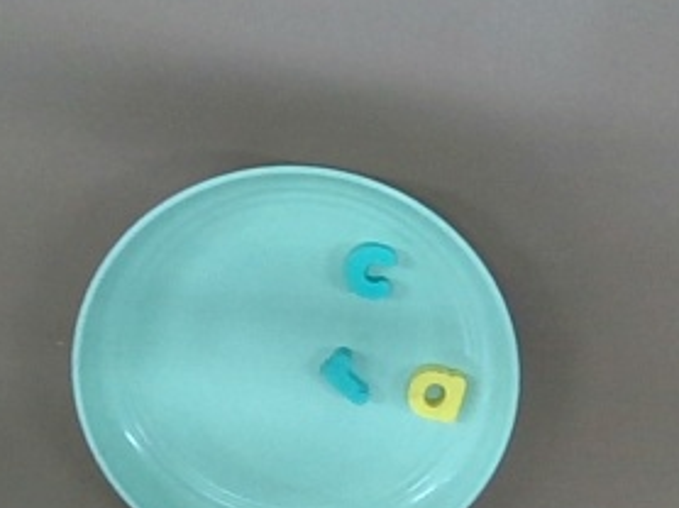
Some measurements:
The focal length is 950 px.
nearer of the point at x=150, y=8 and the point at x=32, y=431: The point at x=150, y=8.
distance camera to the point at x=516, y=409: 16.6 inches.
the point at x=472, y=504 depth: 18.4 inches.
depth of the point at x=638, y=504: 18.3 inches.
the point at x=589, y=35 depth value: 15.7 inches.
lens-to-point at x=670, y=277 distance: 17.0 inches.
